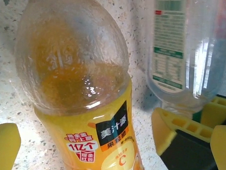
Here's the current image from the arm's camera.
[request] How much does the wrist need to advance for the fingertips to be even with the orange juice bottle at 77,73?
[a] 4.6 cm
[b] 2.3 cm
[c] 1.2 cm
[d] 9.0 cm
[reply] c
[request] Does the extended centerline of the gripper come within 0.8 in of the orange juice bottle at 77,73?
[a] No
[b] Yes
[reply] a
